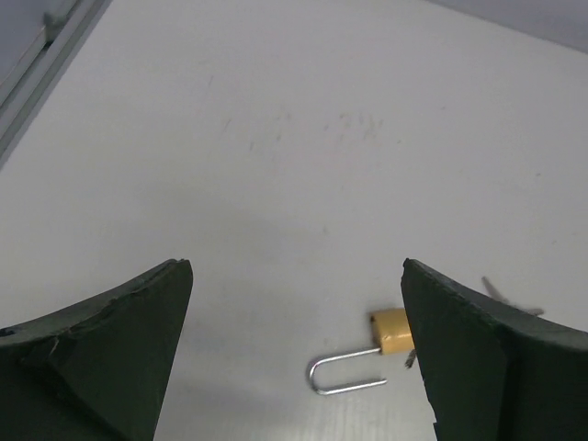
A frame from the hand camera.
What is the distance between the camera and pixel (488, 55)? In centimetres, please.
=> About 44.5 centimetres from the camera.
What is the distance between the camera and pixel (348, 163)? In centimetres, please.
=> About 32.9 centimetres from the camera.
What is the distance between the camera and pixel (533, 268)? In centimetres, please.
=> About 32.1 centimetres from the camera.
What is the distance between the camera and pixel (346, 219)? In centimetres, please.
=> About 30.4 centimetres from the camera.
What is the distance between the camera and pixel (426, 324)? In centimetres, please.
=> About 11.7 centimetres from the camera.
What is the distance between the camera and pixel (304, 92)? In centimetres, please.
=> About 35.5 centimetres from the camera.
